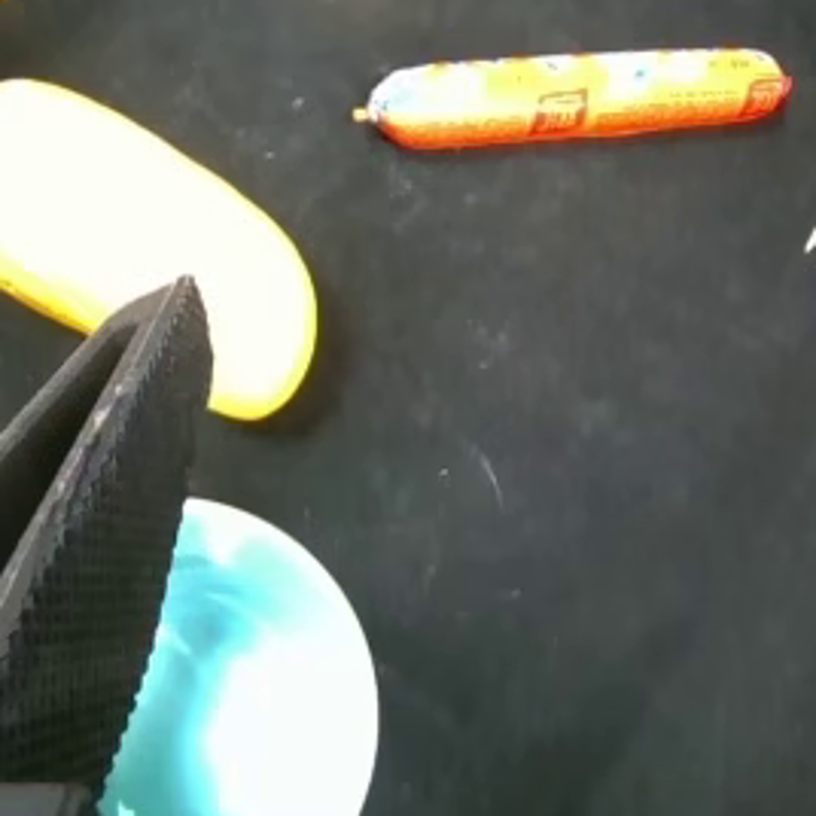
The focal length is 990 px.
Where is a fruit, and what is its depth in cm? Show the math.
Pixel: (132, 242)
Edge pixels: (81, 330), (181, 152)
Apparent size = √((181 − 81)² + (330 − 152)²) = 204 px
Actual size ≈ 5.6 cm
Distance = focal length × actual size / apparent size = 990 × 5.6 / 204 = 27.2 cm
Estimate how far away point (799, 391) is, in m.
0.35
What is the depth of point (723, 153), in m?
0.38
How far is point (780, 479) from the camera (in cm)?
33.1
